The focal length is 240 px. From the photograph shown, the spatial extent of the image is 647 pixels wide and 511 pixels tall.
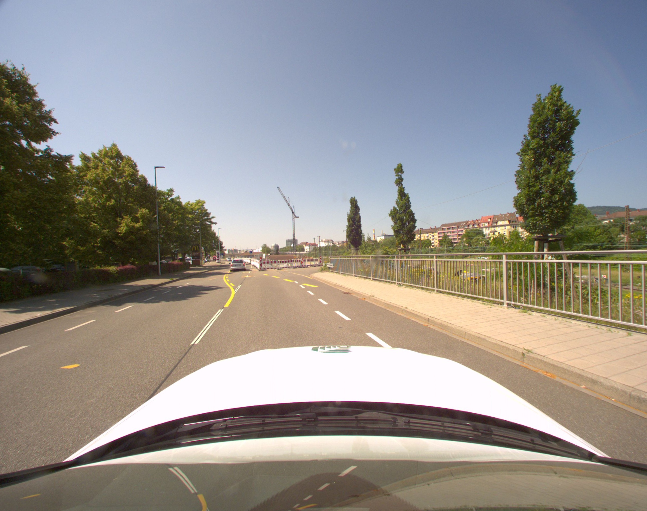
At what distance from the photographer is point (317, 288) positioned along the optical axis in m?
11.1

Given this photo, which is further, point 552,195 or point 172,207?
point 172,207

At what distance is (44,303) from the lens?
347 inches

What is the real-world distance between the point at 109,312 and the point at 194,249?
151ft

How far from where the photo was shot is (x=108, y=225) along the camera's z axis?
62.1ft

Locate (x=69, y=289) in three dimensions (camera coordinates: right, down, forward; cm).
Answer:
(-1280, 175, 1197)

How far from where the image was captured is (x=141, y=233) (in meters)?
19.2

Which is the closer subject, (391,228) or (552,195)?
(552,195)

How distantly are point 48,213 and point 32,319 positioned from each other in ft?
26.6

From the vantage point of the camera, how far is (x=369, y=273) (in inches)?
527

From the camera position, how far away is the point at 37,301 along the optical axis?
9.35 metres

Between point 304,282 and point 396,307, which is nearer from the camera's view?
point 396,307

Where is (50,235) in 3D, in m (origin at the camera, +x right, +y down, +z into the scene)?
(-12.30, -0.80, 10.71)

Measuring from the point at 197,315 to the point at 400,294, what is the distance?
625cm

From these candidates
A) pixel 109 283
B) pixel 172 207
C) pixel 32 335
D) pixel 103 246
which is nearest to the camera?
pixel 32 335

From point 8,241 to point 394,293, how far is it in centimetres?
1600

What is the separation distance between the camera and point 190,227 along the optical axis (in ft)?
153

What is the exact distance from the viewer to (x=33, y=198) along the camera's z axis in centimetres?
980

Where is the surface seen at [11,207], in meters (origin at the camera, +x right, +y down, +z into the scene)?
(-11.89, -1.74, 9.10)

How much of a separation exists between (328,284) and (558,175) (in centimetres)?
941

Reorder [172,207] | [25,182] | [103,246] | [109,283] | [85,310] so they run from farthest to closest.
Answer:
[172,207], [103,246], [109,283], [25,182], [85,310]

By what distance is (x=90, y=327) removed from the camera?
5.92 m

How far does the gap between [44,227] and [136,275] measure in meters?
9.38
